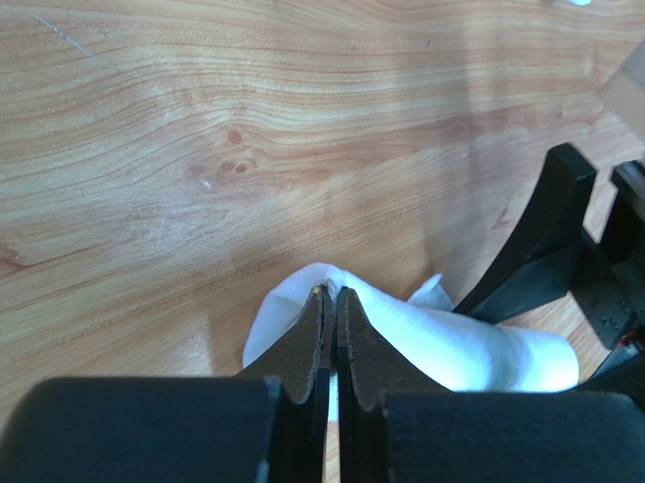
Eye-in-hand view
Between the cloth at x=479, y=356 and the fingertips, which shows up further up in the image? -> In the image, the fingertips appear further up.
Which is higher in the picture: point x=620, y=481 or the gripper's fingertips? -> The gripper's fingertips are higher in the picture.
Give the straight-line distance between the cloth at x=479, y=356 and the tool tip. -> 9 cm away.
